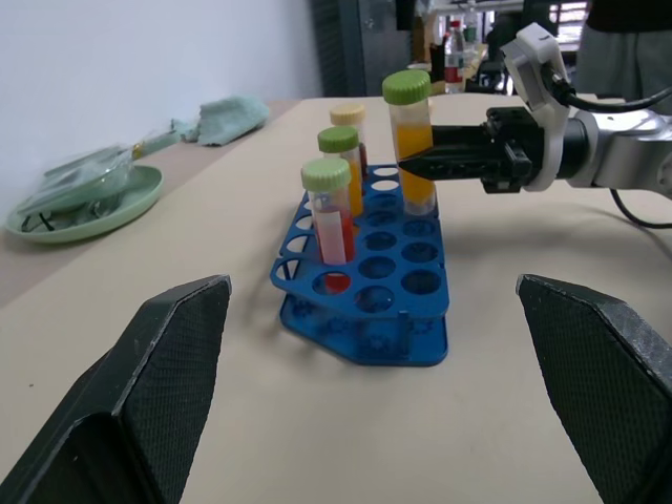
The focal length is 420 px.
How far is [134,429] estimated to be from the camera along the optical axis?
59mm

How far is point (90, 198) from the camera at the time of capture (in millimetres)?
510

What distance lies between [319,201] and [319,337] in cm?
10.0

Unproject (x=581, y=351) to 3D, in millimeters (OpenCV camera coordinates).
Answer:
(47, 18, 77)

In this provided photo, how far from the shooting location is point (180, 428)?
0.072 metres

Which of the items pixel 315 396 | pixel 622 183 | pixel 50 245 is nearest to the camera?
pixel 315 396

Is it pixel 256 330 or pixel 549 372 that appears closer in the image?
pixel 549 372

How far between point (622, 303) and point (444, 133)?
277mm

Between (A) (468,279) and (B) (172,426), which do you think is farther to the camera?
(A) (468,279)

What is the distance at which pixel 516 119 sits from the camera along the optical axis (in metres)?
0.307

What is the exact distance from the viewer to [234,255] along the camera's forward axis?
418 millimetres

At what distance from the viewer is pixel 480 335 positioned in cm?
28.8

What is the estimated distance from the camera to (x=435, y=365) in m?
0.272

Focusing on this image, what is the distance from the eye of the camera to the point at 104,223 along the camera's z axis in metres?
0.490

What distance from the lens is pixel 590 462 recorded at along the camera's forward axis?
7.4 centimetres

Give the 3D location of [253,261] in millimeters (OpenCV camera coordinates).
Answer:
(-78, 5, 404)

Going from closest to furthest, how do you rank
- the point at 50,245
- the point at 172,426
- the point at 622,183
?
the point at 172,426, the point at 622,183, the point at 50,245

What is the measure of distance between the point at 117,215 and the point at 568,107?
0.478 meters

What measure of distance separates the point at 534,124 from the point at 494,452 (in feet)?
0.746

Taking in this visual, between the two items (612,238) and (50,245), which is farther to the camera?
(50,245)

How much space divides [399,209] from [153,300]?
307 millimetres

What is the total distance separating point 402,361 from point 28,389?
275 millimetres

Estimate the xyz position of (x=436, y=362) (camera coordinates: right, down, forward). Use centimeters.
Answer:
(6.7, 7.0, 27.1)
